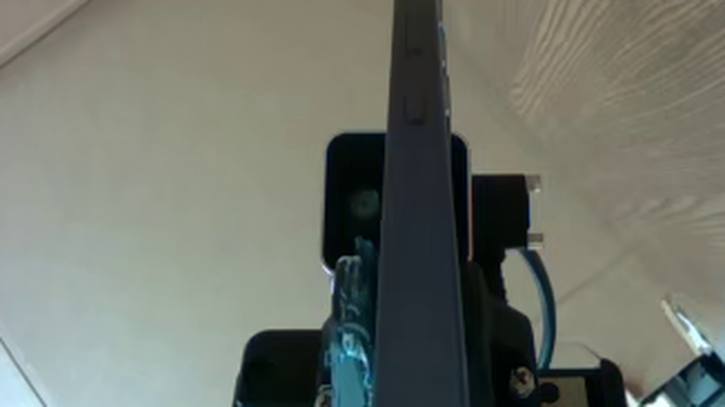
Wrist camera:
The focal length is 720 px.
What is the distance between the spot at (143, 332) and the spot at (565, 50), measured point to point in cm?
Approximately 67.6 centimeters.
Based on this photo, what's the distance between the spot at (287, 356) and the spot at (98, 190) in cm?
Approximately 84.5 centimeters.
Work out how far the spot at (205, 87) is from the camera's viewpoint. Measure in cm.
Approximately 95.4 centimeters.
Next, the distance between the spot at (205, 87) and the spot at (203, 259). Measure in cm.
Approximately 22.0 centimeters.
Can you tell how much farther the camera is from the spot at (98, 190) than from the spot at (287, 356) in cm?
Approximately 78.2 centimeters.
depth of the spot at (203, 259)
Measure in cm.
Approximately 94.7 centimeters.
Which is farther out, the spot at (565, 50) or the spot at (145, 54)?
The spot at (145, 54).
